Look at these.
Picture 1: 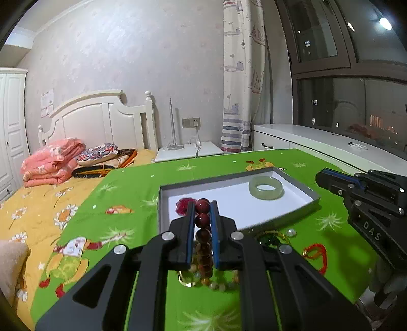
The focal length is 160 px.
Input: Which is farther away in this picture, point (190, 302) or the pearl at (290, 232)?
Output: the pearl at (290, 232)
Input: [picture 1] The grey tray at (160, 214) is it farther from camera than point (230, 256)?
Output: yes
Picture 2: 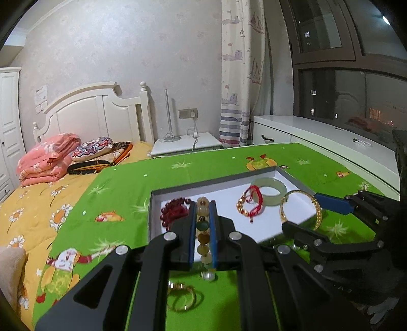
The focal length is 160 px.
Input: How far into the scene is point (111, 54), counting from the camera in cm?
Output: around 98.2 cm
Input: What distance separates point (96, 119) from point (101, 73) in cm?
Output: around 45.4 cm
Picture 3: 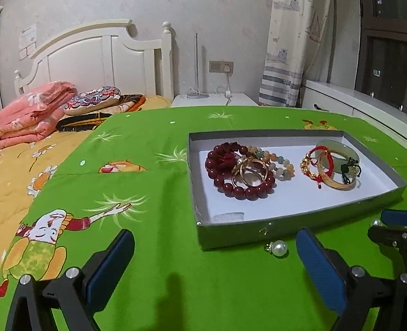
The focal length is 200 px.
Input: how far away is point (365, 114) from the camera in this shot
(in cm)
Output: around 48.6 cm
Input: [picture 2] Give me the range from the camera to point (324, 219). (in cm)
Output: around 20.9 cm
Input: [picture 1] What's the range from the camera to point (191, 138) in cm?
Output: around 150.3 cm
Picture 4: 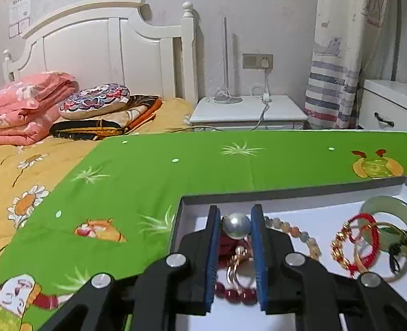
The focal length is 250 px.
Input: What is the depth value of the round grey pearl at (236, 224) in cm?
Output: around 11.7 cm
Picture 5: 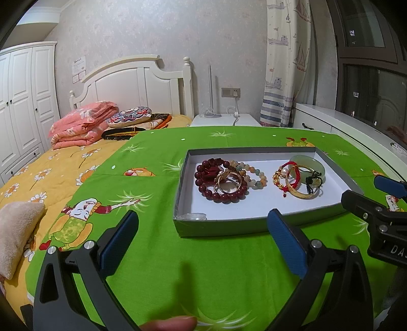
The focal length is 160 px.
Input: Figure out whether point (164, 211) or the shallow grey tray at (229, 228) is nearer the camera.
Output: the shallow grey tray at (229, 228)
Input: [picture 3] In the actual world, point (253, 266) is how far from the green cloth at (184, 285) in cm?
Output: around 5.6 cm
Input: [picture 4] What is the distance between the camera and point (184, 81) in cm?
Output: around 133.5 cm
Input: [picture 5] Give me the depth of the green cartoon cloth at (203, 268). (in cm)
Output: around 13.5 cm
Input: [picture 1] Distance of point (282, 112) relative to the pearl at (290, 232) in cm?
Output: around 111.4 cm
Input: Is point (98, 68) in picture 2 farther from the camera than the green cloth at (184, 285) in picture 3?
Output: yes
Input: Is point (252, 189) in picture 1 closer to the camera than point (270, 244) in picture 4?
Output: no
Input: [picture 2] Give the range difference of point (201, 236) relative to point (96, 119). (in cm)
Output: around -106.8 cm
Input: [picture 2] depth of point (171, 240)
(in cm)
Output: around 7.4 cm
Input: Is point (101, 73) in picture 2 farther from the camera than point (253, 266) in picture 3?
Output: yes
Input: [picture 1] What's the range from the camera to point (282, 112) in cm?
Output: around 105.5 cm
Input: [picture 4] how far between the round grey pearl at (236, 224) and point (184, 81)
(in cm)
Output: around 132.1 cm
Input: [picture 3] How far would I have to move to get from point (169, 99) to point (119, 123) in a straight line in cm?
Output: around 98.2 cm
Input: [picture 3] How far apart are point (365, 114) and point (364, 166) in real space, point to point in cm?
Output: around 40.9 cm
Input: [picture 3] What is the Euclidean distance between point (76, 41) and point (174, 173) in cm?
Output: around 154.2 cm
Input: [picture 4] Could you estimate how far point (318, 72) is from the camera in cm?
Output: around 98.9 cm
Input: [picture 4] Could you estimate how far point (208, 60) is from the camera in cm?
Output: around 129.2 cm
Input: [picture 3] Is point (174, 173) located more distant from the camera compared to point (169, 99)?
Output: no
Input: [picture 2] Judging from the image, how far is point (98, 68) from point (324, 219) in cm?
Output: around 176.5 cm
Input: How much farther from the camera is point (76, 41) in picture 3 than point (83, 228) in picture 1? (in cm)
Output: 80.1 cm
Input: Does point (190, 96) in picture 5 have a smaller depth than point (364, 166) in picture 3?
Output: no
